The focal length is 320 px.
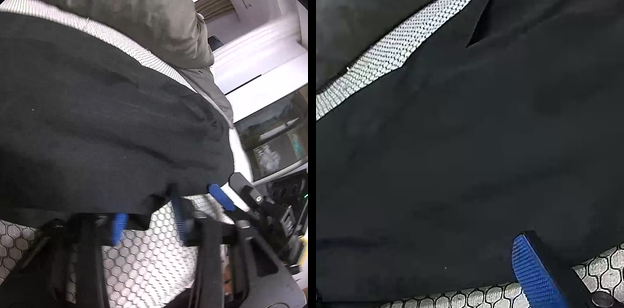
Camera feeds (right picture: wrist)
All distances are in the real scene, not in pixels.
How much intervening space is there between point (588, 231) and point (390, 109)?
21.6 centimetres

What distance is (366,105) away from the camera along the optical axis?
32.3cm

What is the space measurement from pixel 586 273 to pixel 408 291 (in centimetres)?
11.8

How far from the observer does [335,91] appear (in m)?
0.48

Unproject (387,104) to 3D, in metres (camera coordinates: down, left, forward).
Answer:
(-0.049, 0.082, 0.306)

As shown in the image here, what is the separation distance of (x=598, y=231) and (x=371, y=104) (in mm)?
253

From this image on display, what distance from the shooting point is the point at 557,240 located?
172 millimetres

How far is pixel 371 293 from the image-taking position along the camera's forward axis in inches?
8.23

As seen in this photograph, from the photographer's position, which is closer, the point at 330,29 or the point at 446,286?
the point at 446,286

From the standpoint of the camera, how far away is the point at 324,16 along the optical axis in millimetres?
435

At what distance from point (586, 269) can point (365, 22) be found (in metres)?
0.45

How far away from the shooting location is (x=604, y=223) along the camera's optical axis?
16.4cm

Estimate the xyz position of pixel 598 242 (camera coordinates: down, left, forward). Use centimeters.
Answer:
(4.9, -7.5, 16.4)

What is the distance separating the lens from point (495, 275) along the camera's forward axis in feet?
0.59

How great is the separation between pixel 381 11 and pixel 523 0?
0.909 ft

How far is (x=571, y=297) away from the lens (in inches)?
3.11

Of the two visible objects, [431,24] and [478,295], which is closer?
[478,295]

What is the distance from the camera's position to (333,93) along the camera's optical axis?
47.9cm

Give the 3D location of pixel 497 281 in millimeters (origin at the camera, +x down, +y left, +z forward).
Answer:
(76, -19, 180)

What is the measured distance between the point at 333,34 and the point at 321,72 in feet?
0.26

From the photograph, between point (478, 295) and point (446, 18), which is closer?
point (478, 295)
